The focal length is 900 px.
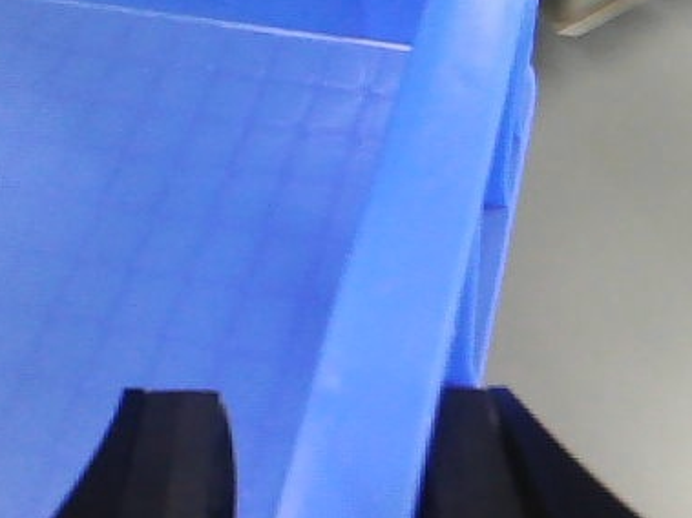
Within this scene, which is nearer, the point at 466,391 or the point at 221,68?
the point at 466,391

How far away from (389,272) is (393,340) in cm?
1.3

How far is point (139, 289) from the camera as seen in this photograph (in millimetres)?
311

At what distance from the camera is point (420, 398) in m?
0.115

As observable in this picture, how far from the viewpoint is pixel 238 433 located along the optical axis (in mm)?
297

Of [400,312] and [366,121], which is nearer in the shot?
[400,312]

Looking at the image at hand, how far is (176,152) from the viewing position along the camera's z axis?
1.100 feet

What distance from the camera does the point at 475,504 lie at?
95 millimetres

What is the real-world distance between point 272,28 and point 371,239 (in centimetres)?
23.9

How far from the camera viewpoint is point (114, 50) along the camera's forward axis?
1.175 ft

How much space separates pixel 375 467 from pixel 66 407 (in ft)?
0.672

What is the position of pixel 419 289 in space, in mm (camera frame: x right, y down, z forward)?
(10, 4, 126)

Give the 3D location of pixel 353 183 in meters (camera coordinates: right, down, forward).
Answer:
(0.003, -0.027, 0.321)

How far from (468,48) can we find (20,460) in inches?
8.08

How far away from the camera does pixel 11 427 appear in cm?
29.1

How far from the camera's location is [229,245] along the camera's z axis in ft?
1.037

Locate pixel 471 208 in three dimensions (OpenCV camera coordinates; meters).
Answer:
(0.019, -0.008, 0.139)

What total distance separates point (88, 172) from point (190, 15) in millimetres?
78

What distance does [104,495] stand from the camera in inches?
3.66

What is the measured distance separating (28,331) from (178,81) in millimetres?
112

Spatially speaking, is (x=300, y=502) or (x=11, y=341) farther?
(x=11, y=341)
